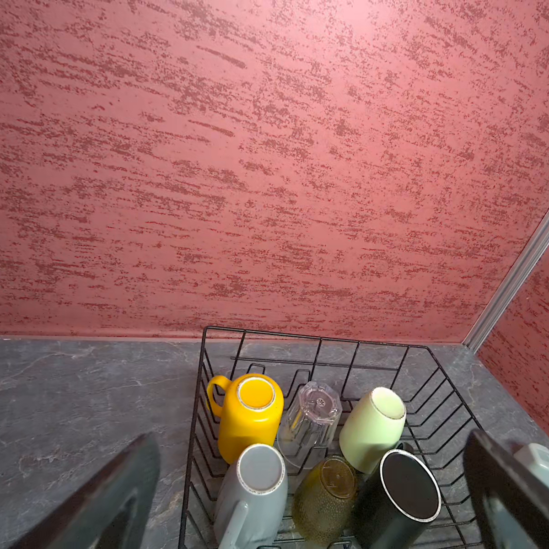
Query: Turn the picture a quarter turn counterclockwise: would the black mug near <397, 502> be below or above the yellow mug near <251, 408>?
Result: above
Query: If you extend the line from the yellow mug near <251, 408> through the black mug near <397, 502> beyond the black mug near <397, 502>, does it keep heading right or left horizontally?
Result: right
